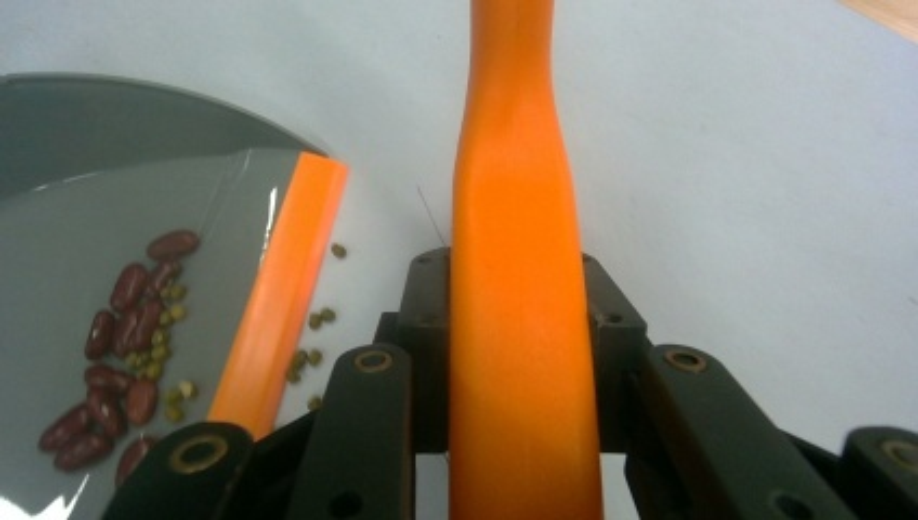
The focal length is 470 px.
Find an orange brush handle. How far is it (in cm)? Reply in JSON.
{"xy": [250, 391], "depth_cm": 13.7}
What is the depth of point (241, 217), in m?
0.162
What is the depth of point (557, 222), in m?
0.085
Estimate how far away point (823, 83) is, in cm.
17.8
